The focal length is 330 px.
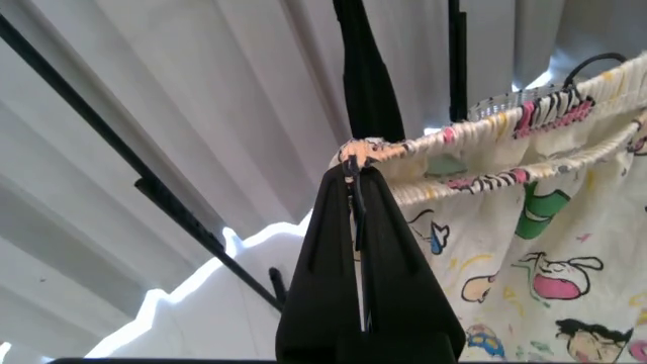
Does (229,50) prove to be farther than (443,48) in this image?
No

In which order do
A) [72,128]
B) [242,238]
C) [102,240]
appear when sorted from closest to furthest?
[72,128] → [102,240] → [242,238]

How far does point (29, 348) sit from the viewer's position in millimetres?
1260

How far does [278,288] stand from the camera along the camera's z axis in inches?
46.40

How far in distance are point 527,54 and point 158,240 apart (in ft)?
5.316

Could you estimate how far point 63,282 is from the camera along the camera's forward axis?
3.665 feet

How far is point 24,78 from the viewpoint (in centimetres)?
77.5

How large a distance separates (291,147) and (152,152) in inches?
17.38

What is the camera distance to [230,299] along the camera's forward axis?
47.69 inches

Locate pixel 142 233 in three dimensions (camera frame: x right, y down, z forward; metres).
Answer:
(-0.624, 0.173, 1.152)

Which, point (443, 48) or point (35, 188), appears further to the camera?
point (443, 48)

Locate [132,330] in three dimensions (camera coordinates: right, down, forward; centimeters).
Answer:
(-70.5, 55.4, 123.4)

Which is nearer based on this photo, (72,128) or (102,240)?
(72,128)

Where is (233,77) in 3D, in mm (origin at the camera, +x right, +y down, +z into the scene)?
(-245, -303, 931)

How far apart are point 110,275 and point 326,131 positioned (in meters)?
0.940

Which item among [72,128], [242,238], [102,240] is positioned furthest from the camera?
[242,238]

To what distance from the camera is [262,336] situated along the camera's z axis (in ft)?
3.612

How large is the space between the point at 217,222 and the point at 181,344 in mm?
442

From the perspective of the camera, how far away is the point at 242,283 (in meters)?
1.244

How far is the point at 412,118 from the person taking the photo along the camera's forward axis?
1249 millimetres

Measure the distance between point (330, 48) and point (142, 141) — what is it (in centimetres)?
63.2

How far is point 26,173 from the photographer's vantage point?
35.40 inches

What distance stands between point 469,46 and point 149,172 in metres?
1.119
